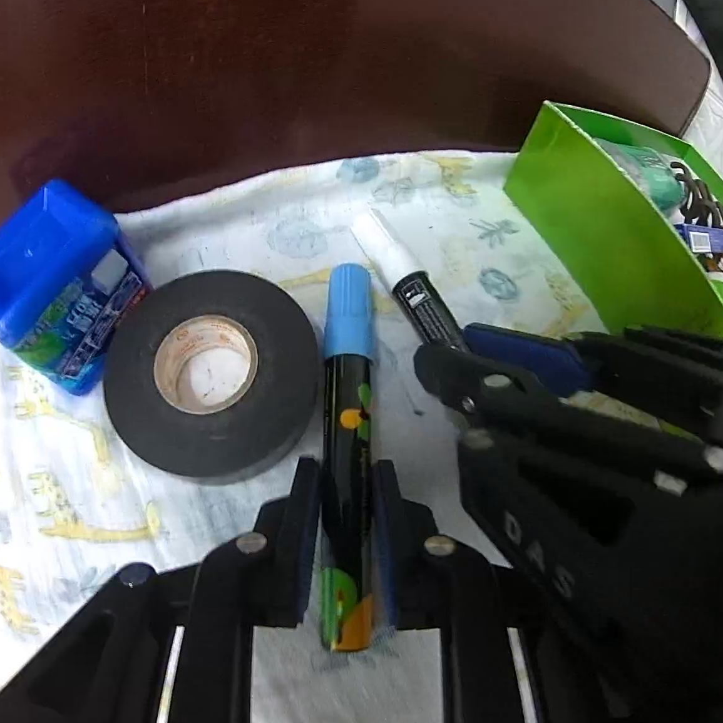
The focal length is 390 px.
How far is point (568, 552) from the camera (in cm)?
4.7
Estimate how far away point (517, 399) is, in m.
0.086
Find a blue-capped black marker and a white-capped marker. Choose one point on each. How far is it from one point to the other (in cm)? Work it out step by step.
Blue-capped black marker: at (347, 367), depth ≈ 12.8 cm
White-capped marker: at (411, 279), depth ≈ 14.8 cm
Gap across the image ≈ 4.4 cm
Depth gap = 14.8 − 12.8 = 2.0 cm
Straight-line distance = √(gap across the image² + depth gap²) = √(4.4² + 2.0²) = 4.8 cm
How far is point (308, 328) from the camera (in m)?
0.127
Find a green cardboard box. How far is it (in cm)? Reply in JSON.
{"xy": [611, 241], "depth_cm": 14.7}
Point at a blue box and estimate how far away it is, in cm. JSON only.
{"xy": [57, 285], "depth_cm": 8.6}
